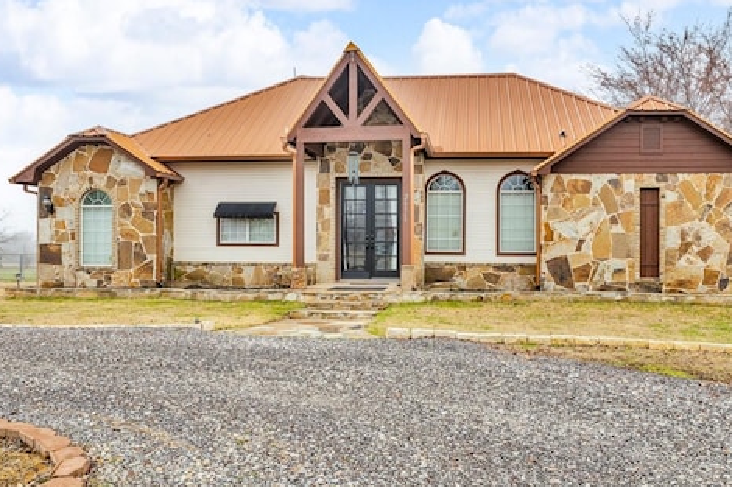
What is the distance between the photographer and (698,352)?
864cm

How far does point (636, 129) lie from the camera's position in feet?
46.5

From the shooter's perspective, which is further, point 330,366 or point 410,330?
point 410,330

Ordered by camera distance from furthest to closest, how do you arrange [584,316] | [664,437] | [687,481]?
[584,316], [664,437], [687,481]

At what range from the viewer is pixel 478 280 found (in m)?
15.5

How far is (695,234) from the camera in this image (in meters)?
14.0

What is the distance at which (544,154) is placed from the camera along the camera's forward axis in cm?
1504

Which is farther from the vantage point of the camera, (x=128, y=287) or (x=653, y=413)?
(x=128, y=287)

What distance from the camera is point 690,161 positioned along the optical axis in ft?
45.9

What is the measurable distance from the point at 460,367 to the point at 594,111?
11.4m

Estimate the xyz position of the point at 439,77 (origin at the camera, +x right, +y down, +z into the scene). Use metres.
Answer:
(2.06, -4.63, 18.93)

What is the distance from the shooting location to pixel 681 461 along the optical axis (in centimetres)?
446

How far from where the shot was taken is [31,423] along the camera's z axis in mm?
5312

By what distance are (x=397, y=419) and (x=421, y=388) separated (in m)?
1.09

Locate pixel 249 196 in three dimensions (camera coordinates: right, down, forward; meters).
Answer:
(-2.74, -1.11, 16.48)

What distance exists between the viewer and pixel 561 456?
4.52 metres

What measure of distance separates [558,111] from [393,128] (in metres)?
5.27

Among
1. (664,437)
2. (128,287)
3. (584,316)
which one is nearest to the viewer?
(664,437)

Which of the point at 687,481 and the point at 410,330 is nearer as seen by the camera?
the point at 687,481

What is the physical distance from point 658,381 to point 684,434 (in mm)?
1862

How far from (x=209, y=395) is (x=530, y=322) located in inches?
247

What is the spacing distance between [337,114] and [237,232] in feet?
14.2

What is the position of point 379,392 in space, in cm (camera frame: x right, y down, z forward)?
(12, 134, 622)
